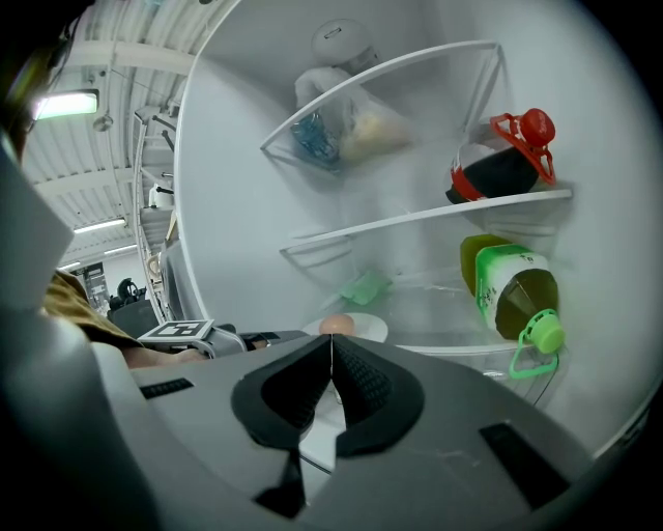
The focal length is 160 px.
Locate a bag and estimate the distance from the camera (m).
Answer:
(342, 126), 0.306 m

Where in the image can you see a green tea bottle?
(513, 291)

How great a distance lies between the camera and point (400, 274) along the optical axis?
17.87 inches

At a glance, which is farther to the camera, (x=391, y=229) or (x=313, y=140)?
(x=391, y=229)

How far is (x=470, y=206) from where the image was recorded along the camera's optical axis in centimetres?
11.7

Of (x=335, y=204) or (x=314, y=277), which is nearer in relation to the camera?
(x=314, y=277)

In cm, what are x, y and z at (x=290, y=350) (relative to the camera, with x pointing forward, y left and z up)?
(8.2, 2.4, -5.0)

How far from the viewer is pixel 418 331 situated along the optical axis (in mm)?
380

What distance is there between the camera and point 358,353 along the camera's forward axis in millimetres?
79

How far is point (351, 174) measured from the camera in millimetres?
451

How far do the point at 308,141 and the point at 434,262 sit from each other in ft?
1.442

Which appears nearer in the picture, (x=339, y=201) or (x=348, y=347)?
(x=348, y=347)

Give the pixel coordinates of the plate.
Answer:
(370, 329)

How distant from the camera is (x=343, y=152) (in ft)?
1.206

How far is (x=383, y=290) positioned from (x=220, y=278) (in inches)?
15.12

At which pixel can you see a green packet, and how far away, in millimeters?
(365,287), 402 millimeters

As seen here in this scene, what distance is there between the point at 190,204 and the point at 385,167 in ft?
1.511

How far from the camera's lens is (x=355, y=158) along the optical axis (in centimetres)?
39.2

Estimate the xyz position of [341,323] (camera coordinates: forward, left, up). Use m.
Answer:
(0.266, -0.016, -0.106)

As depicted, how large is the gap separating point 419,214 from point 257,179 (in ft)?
0.849

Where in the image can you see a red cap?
(537, 127)

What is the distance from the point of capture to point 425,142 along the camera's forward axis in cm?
32.5
